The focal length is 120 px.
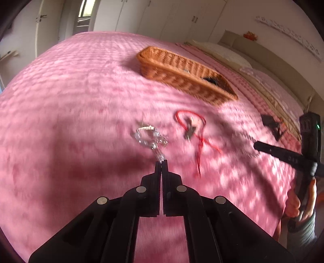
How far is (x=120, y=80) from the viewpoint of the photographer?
0.250 meters

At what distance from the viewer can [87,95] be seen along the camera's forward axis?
18.5 cm

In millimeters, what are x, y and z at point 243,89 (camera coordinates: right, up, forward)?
(549, 301, 670)

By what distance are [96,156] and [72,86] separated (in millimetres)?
168

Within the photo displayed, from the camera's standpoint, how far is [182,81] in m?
0.278

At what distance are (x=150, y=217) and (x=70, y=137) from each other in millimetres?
133

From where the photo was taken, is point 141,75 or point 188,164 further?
point 141,75

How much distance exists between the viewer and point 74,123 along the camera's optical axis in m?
0.141

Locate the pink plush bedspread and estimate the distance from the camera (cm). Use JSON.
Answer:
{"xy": [71, 105], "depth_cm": 15.8}

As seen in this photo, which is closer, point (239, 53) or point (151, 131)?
point (151, 131)

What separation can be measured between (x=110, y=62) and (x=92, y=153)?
0.295m

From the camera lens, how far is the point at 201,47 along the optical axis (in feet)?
3.711

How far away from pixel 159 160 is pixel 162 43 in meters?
1.087

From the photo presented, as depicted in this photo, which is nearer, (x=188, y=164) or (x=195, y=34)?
(x=188, y=164)

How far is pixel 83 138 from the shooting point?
0.438 ft

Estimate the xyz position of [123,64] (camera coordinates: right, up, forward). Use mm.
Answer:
(-111, 201, 311)

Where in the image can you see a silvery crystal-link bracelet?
(150,137)

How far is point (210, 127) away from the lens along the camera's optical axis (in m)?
0.243

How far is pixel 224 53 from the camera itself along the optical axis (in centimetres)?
95.2
